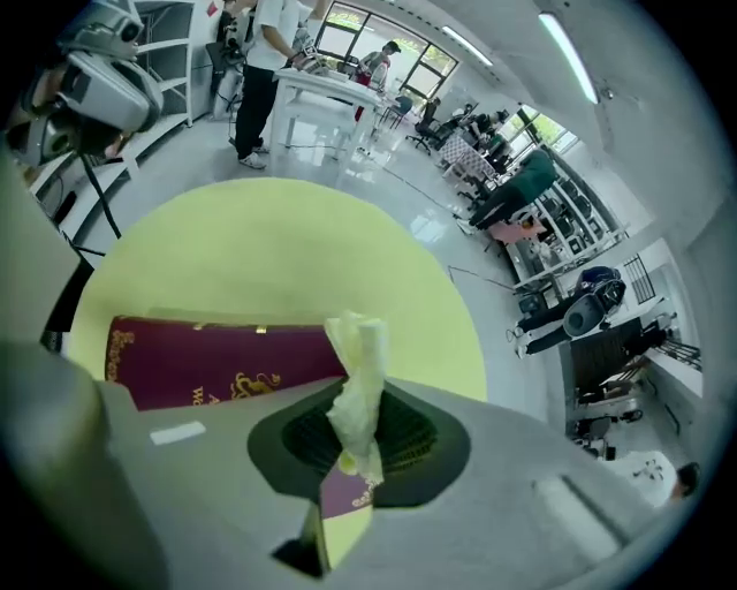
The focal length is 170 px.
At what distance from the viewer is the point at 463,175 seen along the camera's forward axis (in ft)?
10.210

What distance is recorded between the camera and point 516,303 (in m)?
2.053

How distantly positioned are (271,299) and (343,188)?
1576 millimetres

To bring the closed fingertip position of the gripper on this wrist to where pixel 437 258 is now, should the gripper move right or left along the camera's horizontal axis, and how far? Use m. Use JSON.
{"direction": "right", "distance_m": 0.694}

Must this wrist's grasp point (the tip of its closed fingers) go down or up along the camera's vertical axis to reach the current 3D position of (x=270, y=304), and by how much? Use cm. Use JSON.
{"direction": "up", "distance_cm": 3.8}

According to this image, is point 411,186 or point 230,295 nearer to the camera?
point 230,295

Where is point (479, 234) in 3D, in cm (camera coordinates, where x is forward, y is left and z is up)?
(231.5, -175.3, 86.3)

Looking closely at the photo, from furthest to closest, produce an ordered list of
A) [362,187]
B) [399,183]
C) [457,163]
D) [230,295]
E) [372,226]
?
[457,163]
[399,183]
[362,187]
[372,226]
[230,295]

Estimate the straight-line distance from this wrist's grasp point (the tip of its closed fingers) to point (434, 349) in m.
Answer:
0.179

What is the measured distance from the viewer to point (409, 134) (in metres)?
3.175

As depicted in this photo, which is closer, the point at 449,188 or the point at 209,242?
the point at 209,242

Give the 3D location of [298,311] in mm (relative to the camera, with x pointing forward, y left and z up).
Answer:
(185, 74, -24)

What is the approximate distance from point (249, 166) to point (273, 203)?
4.837ft

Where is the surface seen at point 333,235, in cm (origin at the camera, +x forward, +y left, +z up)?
(24.1, 4.6, 7.9)

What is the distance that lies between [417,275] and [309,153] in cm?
194.7

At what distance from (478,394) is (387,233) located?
33.2 cm

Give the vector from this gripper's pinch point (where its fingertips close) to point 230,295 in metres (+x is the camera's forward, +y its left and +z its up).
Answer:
(0.054, 0.139, 0.048)

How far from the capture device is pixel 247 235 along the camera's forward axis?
7.42 inches

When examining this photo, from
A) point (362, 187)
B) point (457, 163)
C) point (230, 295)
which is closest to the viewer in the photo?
point (230, 295)

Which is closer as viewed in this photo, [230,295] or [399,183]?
[230,295]

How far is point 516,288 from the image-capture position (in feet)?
7.181

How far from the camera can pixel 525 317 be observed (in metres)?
2.031

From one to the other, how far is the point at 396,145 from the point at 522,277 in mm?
3067

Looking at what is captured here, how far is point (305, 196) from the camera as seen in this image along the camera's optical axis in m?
0.247

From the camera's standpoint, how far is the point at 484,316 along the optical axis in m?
1.571

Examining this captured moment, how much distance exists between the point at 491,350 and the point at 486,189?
255.3 cm

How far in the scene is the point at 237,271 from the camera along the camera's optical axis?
171 millimetres
